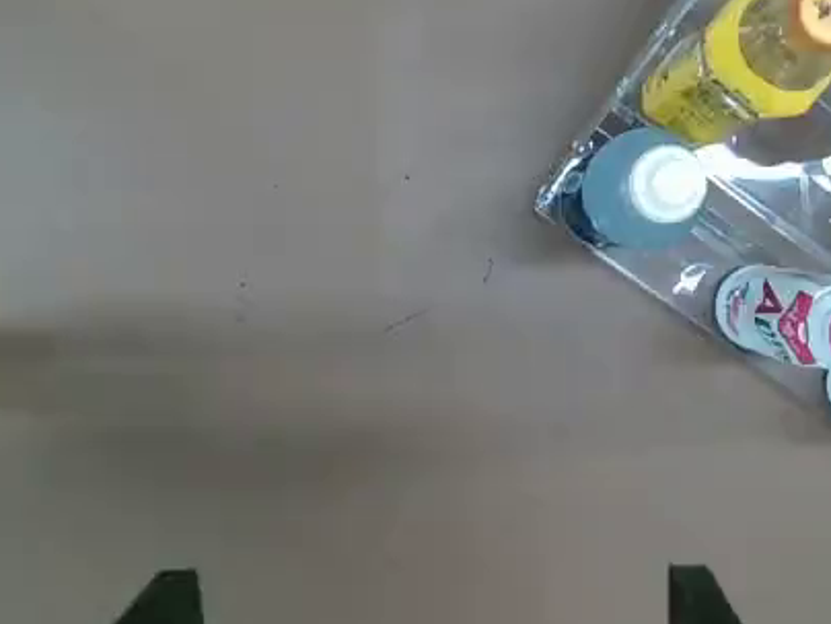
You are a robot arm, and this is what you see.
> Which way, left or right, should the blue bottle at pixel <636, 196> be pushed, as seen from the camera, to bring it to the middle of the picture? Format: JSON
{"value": "left"}
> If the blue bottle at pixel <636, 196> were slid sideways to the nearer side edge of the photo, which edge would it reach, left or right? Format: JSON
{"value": "right"}
